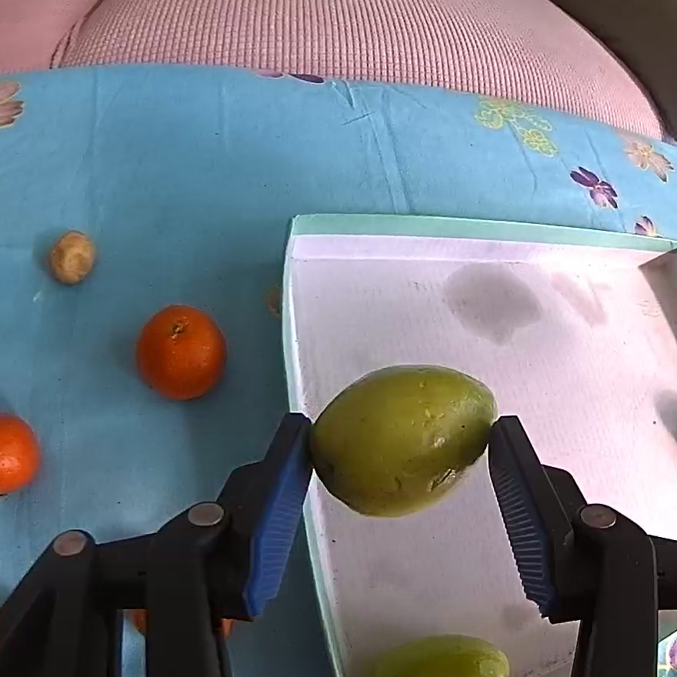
Operator: If this image were shown on a transparent display and viewed from its back, is the green mango located at (x=398, y=437) to the right or left of the small tan fruit located at (x=73, y=256)?
Robot: Left.
Operator: Were both items moved onto the same ray from the camera without changing their distances, which would be the occluded one, the small tan fruit located at (x=73, y=256) or the green mango located at (x=398, y=437)?
Robot: The small tan fruit.
Operator: Which one, the small tan fruit located at (x=73, y=256) or the green mango located at (x=398, y=437), is not the leftmost of the two?
Robot: The green mango.
Operator: In which direction, left or right, would the tray located at (x=599, y=336) travel across the frame if it were brought toward the middle?
Robot: Left.
Operator: If someone wrongly assumed the green mango located at (x=398, y=437) and the small tan fruit located at (x=73, y=256) were equally far from the camera, would they overestimate or underestimate how big the green mango located at (x=398, y=437) is compared with the small tan fruit located at (x=73, y=256)?
Robot: Overestimate.
Operator: Should a planner that only sees the right half of the picture be able to grasp the tray located at (x=599, y=336)?
Robot: Yes.
